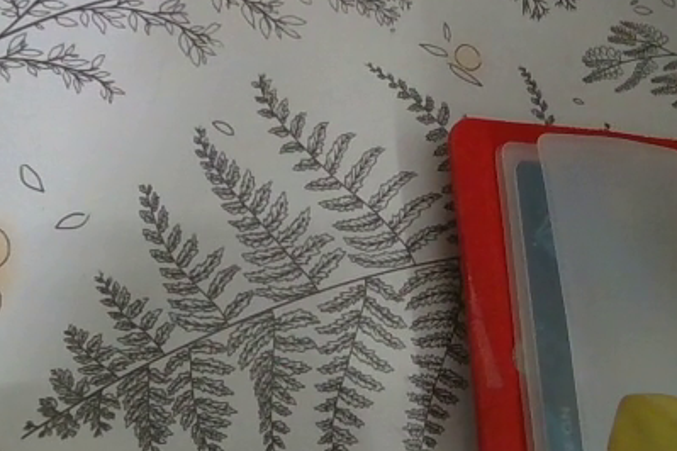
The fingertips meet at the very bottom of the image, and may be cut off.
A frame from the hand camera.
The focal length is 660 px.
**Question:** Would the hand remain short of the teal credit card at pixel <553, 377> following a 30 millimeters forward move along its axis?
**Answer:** Yes

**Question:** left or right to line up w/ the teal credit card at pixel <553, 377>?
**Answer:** right

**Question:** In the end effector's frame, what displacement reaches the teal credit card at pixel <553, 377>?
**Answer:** Right: 61 millimeters, then down: 27 millimeters, then forward: 43 millimeters

